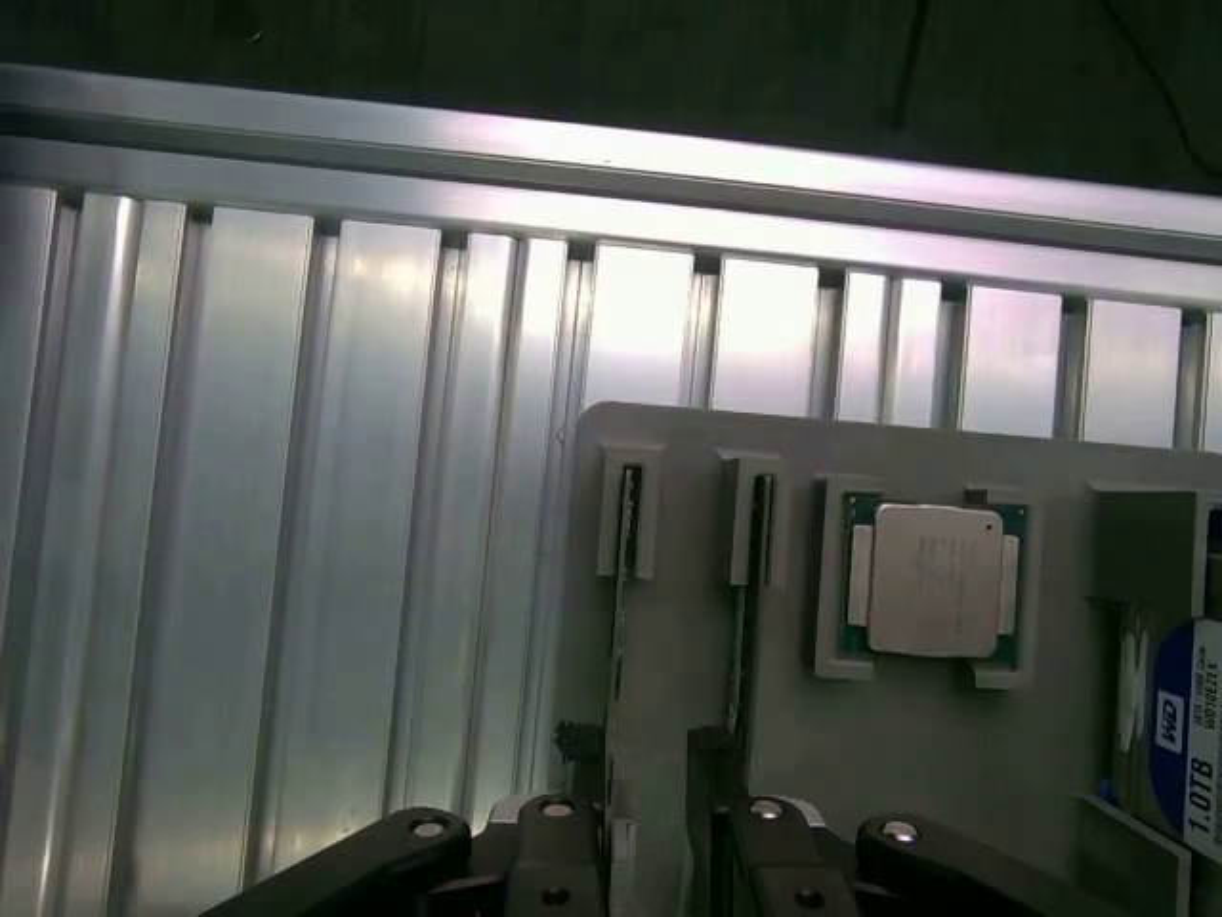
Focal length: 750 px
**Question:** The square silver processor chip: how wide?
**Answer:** 3.8 cm

